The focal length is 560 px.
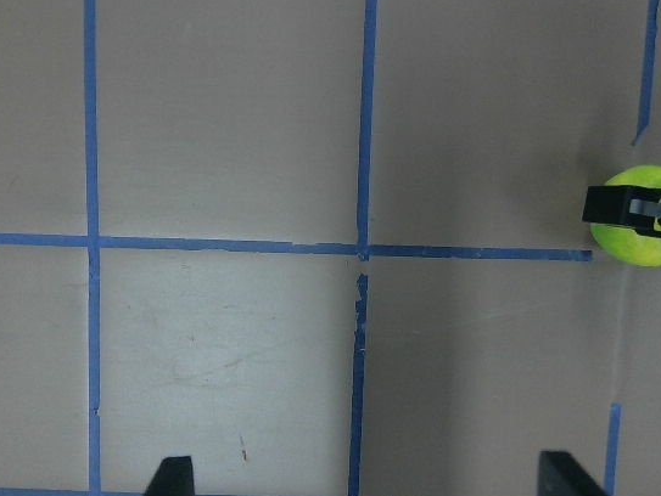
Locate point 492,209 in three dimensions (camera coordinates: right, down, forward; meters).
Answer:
(0.142, -0.034, 0.500)

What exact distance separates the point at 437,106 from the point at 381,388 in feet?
0.834

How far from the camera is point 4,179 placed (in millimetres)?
484

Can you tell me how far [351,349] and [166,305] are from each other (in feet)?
0.556

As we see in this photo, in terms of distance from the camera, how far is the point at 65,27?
1.561 feet

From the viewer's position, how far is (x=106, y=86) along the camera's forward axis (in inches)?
18.92

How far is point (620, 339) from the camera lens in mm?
514

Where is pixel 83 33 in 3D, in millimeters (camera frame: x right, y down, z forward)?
(-208, -181, 477)

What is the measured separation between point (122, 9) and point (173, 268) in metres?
0.223

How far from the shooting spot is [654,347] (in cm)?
51.6

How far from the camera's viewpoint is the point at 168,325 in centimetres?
49.8

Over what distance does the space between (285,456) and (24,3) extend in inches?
17.87

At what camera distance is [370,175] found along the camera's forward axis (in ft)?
1.622

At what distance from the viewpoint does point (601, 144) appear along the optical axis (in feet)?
1.636

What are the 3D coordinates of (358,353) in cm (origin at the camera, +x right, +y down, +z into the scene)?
(2.5, 9.5, 50.6)

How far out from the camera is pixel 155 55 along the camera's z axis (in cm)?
48.0

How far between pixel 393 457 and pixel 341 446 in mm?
49

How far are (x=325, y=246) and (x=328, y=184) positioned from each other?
54 millimetres
